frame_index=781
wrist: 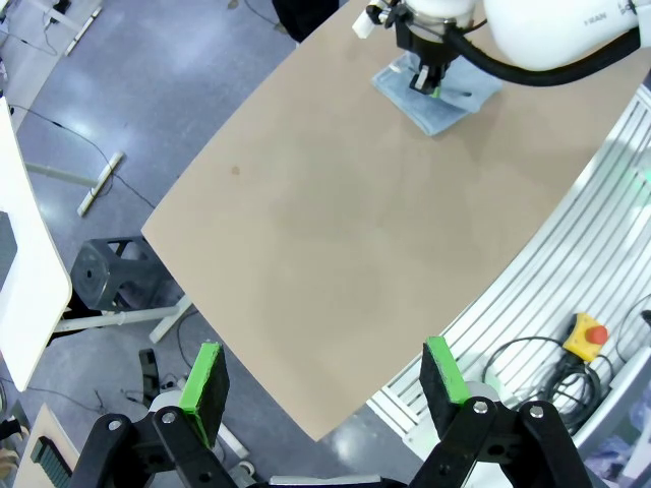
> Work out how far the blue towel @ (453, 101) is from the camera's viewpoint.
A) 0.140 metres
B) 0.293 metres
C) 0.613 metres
C
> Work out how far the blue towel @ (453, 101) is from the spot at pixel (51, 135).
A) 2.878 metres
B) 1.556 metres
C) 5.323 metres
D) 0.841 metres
A
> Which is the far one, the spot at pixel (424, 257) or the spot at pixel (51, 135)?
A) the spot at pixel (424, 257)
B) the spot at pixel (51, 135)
B
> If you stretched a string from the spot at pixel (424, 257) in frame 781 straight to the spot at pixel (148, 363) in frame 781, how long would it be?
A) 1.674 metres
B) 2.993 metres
A
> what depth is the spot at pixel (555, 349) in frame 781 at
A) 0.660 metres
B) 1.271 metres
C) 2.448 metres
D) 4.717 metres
A
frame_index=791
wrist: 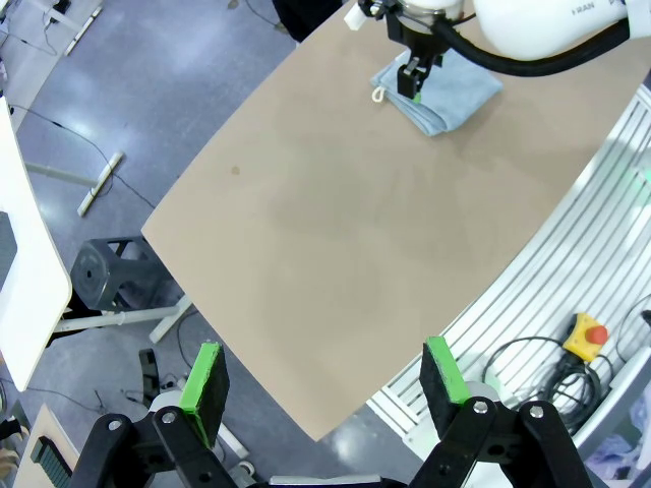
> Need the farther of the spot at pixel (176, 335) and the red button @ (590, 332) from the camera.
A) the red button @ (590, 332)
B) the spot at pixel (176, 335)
B
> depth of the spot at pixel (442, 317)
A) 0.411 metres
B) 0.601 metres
B
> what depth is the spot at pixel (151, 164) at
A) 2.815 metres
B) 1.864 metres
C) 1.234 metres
B
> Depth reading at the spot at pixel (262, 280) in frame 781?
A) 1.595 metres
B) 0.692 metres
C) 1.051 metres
B
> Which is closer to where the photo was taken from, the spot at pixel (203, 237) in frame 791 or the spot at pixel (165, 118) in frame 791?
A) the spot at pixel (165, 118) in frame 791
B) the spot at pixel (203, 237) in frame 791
B
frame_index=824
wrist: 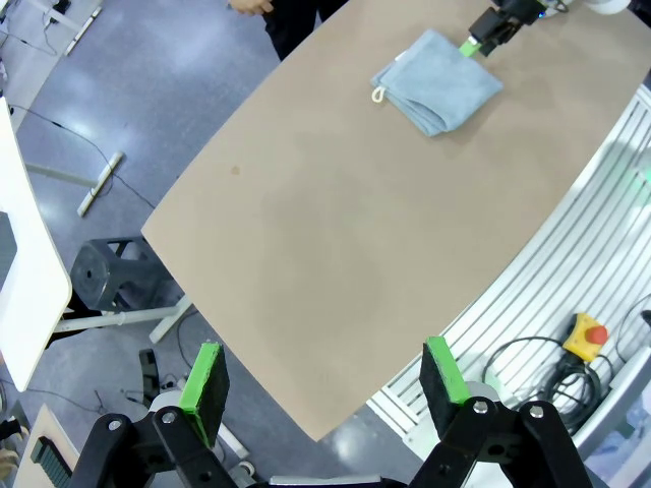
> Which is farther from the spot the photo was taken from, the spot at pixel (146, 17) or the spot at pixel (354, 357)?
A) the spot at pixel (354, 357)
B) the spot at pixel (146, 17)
B
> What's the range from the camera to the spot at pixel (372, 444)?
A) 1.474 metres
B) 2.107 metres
A
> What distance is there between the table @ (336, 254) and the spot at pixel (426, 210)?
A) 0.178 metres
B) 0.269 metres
A
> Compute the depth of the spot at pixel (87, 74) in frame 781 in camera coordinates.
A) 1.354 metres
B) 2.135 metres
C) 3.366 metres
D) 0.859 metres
B
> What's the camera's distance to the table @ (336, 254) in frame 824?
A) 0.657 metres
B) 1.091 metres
A
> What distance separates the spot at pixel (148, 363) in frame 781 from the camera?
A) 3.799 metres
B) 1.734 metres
B
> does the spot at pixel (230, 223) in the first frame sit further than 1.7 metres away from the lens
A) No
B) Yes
A
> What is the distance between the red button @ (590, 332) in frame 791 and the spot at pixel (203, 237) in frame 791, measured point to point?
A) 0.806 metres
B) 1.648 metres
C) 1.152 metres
A
